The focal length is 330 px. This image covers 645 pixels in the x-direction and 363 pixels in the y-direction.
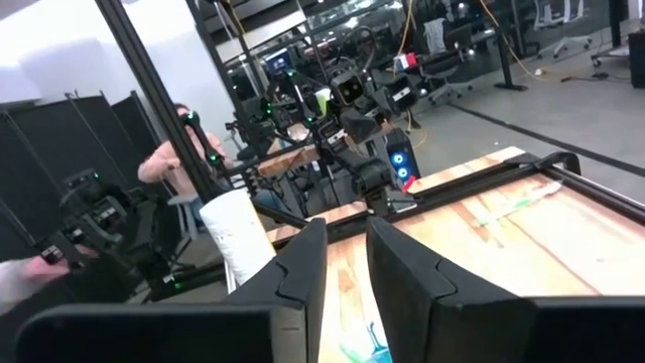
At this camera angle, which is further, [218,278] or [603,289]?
[218,278]

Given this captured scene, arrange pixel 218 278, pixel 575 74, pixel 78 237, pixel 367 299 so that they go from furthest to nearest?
pixel 575 74 → pixel 218 278 → pixel 78 237 → pixel 367 299

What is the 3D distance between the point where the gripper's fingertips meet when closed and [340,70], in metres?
0.515

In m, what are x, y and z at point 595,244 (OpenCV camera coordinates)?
(0.417, 0.099, 0.491)

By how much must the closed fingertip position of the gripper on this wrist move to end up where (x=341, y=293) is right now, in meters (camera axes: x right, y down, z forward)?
(0.028, 0.195, 0.502)

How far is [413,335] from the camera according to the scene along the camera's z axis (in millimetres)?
74

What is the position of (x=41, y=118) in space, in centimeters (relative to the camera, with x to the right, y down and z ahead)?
(-213.3, -46.7, 247.4)

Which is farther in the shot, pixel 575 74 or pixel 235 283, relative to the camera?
pixel 575 74

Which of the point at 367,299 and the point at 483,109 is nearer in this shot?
the point at 367,299

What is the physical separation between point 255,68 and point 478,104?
2692 millimetres

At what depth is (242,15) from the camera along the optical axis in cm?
458.0

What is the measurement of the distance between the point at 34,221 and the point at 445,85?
4.687 metres

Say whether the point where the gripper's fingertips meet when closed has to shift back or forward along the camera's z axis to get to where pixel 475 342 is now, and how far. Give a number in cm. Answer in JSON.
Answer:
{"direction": "back", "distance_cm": 6.0}

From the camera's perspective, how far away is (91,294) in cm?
246.4

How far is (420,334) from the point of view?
7.0 centimetres

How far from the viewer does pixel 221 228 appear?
651 millimetres

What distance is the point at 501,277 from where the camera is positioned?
1.653 ft

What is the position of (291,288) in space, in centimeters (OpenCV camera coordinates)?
(-0.6, 2.1, 6.3)

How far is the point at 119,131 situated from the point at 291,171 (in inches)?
81.83

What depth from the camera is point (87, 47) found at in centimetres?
333.0

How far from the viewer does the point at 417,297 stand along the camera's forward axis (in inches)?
2.78

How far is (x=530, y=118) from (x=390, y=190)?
2.813 m

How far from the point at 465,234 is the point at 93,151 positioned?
313.0cm

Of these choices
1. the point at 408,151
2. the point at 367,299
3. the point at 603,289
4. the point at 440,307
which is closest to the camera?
the point at 440,307

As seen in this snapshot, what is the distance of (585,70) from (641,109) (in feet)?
4.684

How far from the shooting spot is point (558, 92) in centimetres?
322.4

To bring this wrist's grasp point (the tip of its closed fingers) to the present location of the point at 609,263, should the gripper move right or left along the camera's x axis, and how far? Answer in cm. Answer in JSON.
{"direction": "right", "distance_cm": 39.3}
